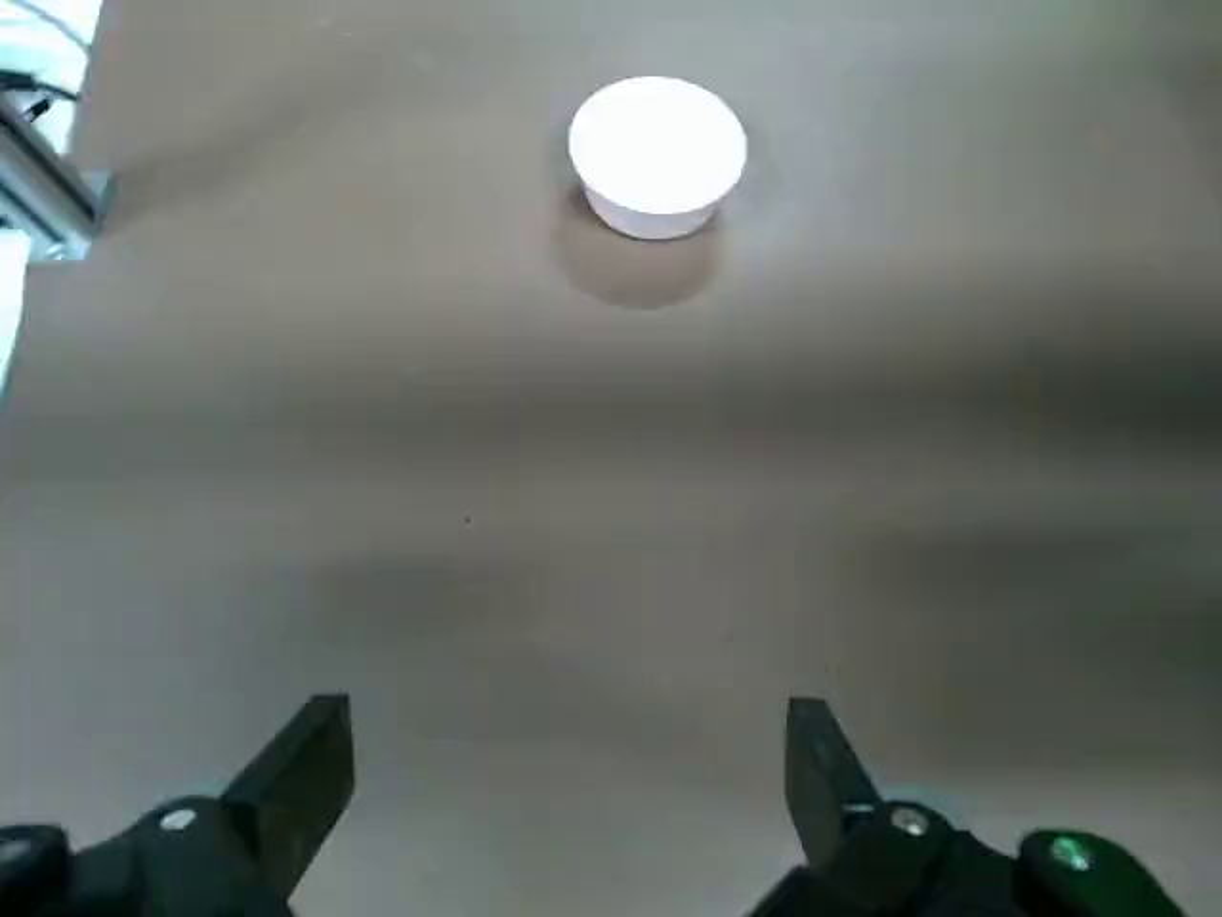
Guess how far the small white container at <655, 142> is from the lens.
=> Depth: 512 mm.
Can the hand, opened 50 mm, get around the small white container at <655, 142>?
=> Nope.
